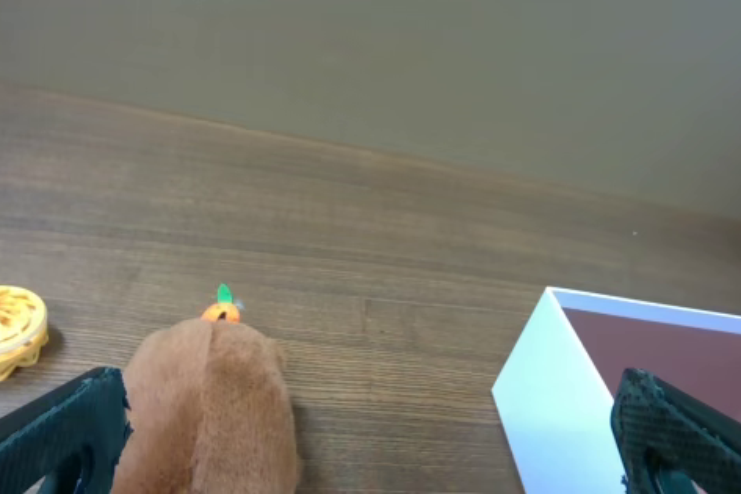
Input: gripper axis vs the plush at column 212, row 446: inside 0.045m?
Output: No.
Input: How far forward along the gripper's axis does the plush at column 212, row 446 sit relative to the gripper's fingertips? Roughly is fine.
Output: 5cm in the pointing direction.
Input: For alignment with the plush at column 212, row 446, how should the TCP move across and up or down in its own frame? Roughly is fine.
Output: Move the gripper 6cm left and 8cm down.
